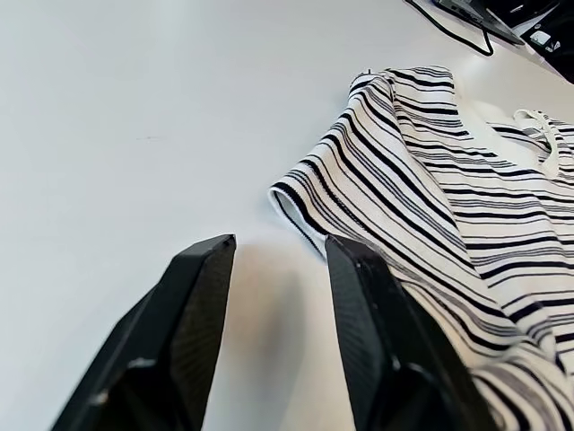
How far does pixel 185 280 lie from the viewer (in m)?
0.07

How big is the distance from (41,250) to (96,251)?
16 millimetres

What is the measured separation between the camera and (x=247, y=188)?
0.422 feet

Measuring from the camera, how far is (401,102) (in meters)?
0.20

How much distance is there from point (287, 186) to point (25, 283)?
0.325 ft

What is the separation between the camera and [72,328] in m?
0.09

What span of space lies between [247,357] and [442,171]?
0.17 metres

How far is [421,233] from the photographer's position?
0.490 ft

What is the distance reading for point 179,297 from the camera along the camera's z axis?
61 mm

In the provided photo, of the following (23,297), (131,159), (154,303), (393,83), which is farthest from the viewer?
(393,83)

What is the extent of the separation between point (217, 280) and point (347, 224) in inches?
3.11

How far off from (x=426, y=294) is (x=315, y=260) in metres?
0.06

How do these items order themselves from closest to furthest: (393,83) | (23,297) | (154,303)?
(154,303) < (23,297) < (393,83)

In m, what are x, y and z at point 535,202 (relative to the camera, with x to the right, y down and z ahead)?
(0.173, -0.020, 0.190)

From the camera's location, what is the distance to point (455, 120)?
21.7cm

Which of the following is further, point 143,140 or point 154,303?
point 143,140

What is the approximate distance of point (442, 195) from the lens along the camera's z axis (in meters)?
0.16

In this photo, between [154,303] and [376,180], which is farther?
[376,180]

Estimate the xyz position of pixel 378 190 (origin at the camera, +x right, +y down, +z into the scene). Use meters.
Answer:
(0.050, -0.022, 0.153)

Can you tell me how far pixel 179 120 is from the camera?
0.14 m

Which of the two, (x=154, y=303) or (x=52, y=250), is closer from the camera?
(x=154, y=303)

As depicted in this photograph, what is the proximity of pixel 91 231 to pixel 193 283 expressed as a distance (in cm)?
6.3

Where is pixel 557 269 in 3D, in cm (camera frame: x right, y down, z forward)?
(15.7, 2.3, 15.7)
